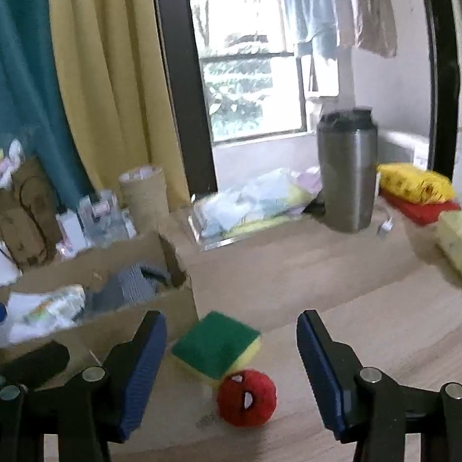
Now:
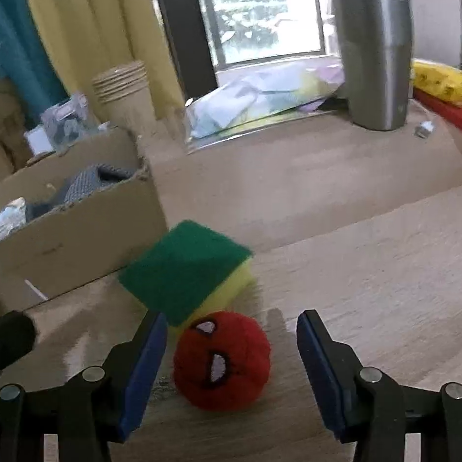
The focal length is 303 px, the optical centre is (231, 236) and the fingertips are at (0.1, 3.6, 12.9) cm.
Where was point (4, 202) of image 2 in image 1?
[57, 283]
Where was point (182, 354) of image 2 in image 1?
[223, 394]
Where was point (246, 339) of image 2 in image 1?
[262, 384]
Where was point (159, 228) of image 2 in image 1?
[193, 317]
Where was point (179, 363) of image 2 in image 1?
[221, 400]
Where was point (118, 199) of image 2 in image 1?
[170, 299]
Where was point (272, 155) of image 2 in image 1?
[268, 255]
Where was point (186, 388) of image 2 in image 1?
[227, 414]
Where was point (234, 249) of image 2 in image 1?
[249, 331]
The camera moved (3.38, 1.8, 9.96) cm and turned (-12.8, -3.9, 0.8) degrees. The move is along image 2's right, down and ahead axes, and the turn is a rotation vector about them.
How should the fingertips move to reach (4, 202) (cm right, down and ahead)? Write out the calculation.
In image 1: (57, 283)
Lens distortion: too large to triangulate
Estimated depth ≈ 23.9 cm
Right of the camera ≈ -22.8 cm
Down from the camera ≈ -3.5 cm
Offset = (right, down, depth) - fingertips = (-22.8, -3.5, 23.9) - (0.1, 3.6, 12.9) = (-22.9, -7.1, 11.0) cm
Between the fingers? no
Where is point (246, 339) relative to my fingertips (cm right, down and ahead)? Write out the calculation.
In image 1: (262, 384)
Lens distortion: too large to triangulate
Estimated depth ≈ 12.8 cm
Right of the camera ≈ 0.7 cm
Down from the camera ≈ 4.6 cm
Offset = (right, down, depth) - fingertips = (0.7, 4.6, 12.8) - (0.1, 3.6, 12.9) = (0.6, 1.0, -0.1) cm
Between the fingers? yes
